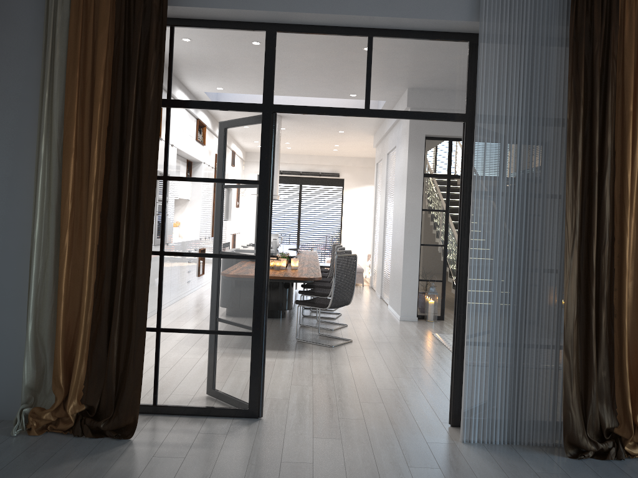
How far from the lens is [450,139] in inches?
321

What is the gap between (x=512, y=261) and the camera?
3517 millimetres

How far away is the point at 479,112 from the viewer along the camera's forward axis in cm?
352

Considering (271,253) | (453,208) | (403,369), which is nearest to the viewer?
(403,369)

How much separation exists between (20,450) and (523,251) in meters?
3.22

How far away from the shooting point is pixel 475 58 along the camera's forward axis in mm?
3776

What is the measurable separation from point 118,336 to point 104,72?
5.39ft

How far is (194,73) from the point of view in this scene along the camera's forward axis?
376 cm

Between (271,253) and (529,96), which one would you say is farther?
(271,253)

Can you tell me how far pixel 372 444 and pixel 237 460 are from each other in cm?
85

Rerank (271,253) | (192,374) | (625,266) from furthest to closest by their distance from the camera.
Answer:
(271,253) → (192,374) → (625,266)

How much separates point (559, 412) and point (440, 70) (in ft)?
7.81

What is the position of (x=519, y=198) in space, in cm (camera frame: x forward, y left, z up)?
(352, -128, 17)

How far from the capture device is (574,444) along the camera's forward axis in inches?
132

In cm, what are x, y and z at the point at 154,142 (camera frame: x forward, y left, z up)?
(340, 101, 50)

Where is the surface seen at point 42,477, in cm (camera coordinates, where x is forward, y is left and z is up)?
(281, 140, -128)

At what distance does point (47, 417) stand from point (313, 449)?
5.35ft

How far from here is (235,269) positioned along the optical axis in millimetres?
3772

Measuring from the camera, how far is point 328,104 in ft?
12.4

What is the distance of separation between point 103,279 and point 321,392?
6.42 ft

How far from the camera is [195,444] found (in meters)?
3.30
